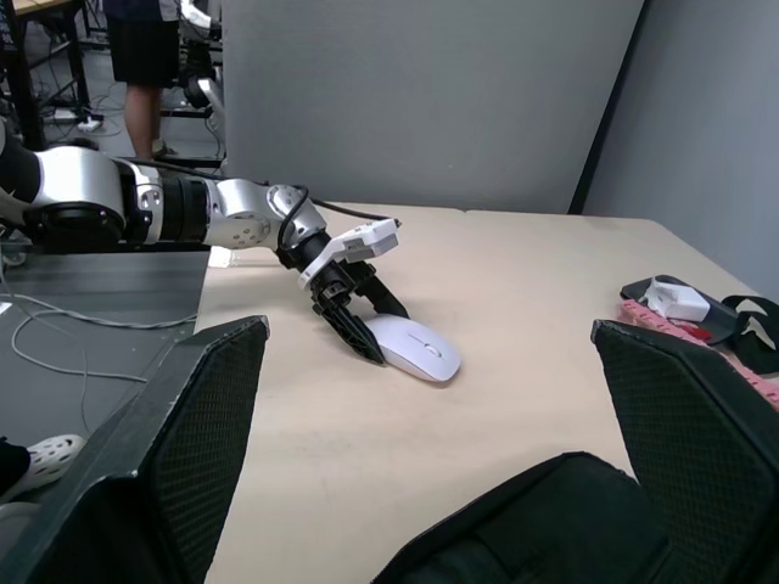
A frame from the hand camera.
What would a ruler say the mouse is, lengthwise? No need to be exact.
0.10 m
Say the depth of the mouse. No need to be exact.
0.46 m
